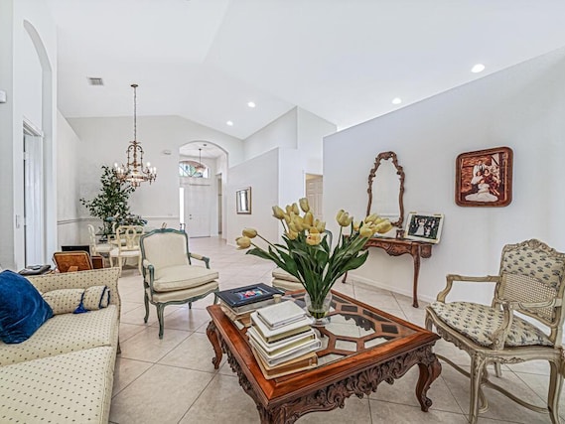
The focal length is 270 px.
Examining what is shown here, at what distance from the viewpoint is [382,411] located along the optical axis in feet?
5.23

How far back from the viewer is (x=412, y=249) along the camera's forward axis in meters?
3.27

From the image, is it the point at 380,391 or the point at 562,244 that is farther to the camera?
the point at 562,244

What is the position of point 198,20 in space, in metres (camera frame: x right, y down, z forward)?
(-1.27, -2.88, 4.06)

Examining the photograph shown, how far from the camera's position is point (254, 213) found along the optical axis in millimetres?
7121

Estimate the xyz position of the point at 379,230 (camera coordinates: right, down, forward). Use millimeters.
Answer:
(498, 97, 1400)

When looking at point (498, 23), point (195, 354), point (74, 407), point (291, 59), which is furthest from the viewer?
point (291, 59)

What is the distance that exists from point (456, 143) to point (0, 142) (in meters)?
4.54

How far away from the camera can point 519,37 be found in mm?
3383

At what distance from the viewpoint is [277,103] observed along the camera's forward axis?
6.50 m

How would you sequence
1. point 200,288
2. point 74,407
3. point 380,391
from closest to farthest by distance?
point 74,407
point 380,391
point 200,288

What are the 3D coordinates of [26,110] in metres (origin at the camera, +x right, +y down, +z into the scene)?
(-2.71, -1.07, 2.82)

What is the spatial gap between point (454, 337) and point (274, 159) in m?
5.02

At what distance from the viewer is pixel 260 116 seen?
7315 millimetres

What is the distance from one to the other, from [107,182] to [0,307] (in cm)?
613

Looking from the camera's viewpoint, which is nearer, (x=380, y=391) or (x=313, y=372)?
(x=313, y=372)

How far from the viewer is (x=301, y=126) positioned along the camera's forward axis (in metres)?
6.41

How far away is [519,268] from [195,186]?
1097 cm

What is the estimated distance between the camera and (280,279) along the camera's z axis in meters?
2.95

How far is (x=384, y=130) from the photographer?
3.97 meters

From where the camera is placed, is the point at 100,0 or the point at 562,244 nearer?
the point at 562,244

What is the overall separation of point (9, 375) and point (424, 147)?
4.08m

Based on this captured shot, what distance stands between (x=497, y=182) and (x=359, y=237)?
7.28 ft
